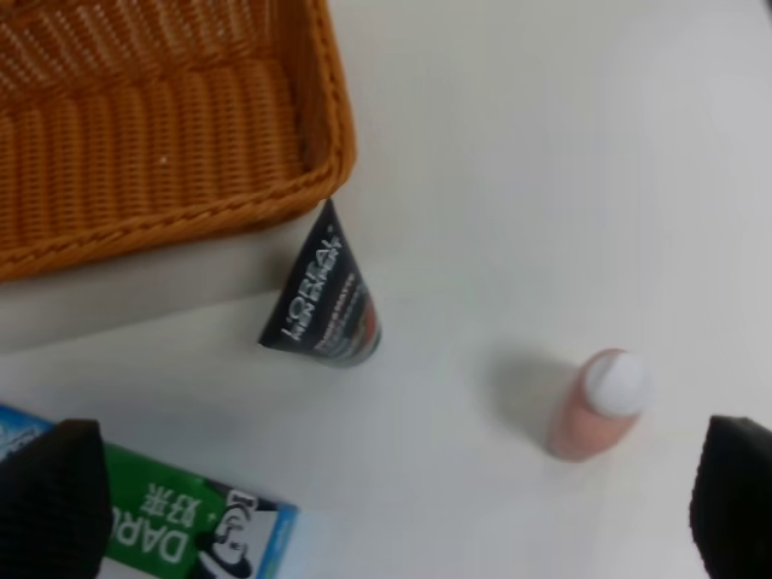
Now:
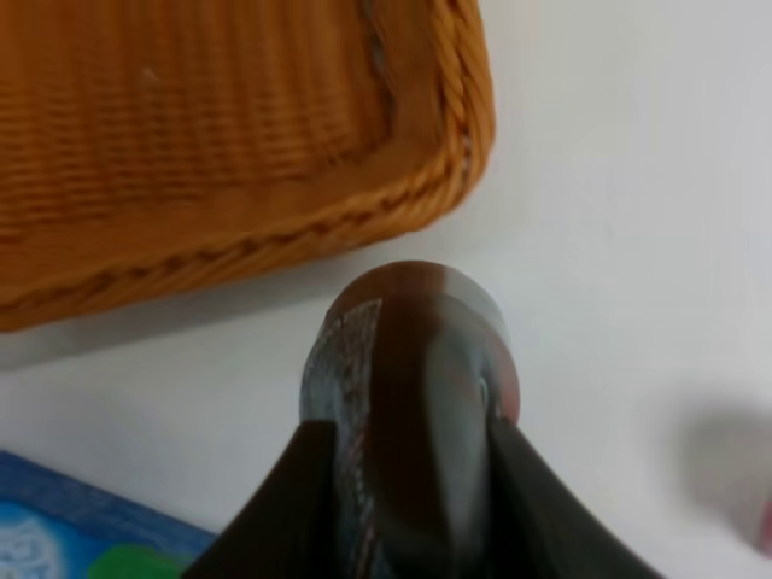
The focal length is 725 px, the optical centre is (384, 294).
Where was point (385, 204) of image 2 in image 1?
[294, 188]
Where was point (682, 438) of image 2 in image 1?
[491, 376]
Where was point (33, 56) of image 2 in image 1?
[89, 147]
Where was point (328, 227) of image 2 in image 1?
[261, 200]
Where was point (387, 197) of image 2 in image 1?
[295, 183]
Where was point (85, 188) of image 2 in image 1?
[110, 224]
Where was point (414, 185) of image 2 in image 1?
[310, 178]
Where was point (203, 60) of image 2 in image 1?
[196, 150]
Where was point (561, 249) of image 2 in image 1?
[413, 260]
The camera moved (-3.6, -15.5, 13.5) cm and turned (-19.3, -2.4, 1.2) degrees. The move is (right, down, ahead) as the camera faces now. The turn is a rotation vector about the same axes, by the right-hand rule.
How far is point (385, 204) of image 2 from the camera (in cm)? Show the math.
Match in image 1: (294, 188)
Lens distortion: small
Corrected for the turn = (294, 188) rotated by (19.3, 2.4, -1.2) degrees = (311, -82)
Disparity in y = -82 - 204 = -286 px
Pixels from centre = -82 - 294 = -376 px
Depth = (focal length * move down - pixels from centre * move ahead) / disparity = (725 * (-15.5) - (-376) * 13.5) / (-286) = (-11237.5 - (-5076)) / (-286) = -6161.5 / (-286) = 21.5 cm
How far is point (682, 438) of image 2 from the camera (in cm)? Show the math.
Match in image 1: (491, 376)
Lens distortion: small
Corrected for the turn = (491, 376) rotated by (19.3, 2.4, -1.2) degrees = (524, 126)
Disparity in y = 126 - 438 = -312 px
Pixels from centre = 126 - 294 = -168 px
Depth = (focal length * move down - pixels from centre * move ahead) / disparity = (725 * (-15.5) - (-168) * 13.5) / (-312) = (-11237.5 - (-2268)) / (-312) = -8969.5 / (-312) = 28.7 cm
